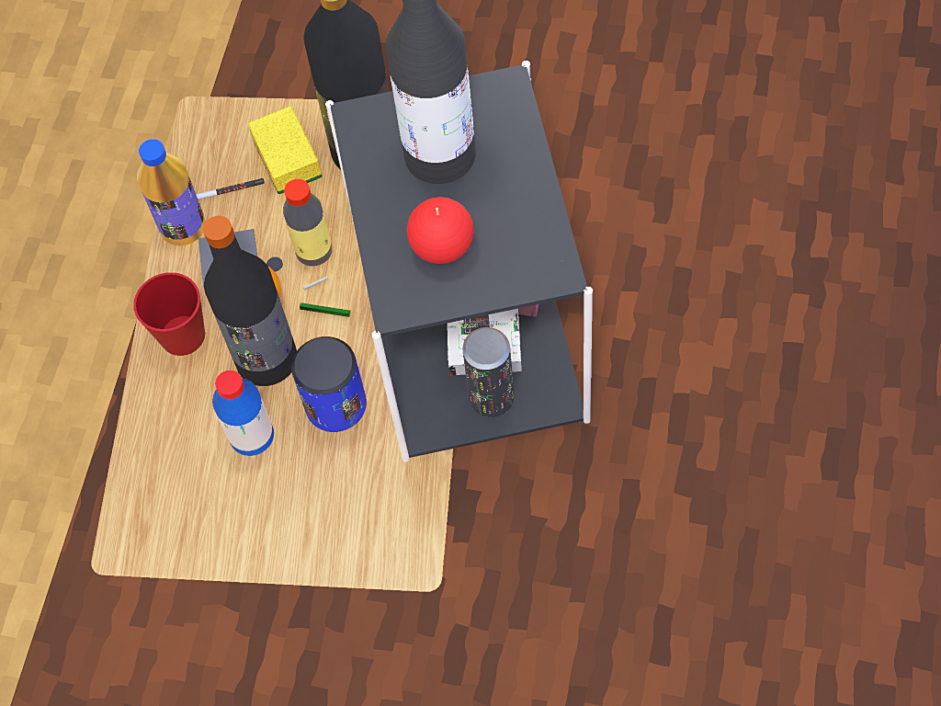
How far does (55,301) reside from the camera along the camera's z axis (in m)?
2.865

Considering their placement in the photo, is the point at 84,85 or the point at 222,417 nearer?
the point at 222,417

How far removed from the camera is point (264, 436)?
187.9cm

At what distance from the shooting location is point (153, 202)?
1958 mm

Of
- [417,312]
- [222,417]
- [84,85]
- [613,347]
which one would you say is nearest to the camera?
[417,312]

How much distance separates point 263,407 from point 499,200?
38.6 centimetres

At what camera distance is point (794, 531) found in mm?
1821

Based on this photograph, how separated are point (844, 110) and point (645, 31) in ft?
0.933

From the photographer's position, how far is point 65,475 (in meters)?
2.709

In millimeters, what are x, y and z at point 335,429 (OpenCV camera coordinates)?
(-158, 90, 1901)

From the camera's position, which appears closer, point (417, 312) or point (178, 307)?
point (417, 312)

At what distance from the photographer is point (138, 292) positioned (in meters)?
1.914

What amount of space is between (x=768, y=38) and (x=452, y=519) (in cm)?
78.8

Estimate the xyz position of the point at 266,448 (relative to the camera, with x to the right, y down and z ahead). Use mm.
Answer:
(-240, 112, 1905)

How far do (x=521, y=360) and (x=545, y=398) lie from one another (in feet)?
0.189

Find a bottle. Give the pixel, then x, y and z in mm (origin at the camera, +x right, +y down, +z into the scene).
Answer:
(306,223), at (-196, -154, 1931)

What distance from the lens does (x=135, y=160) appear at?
9.821 ft

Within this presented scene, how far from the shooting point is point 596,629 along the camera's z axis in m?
1.783
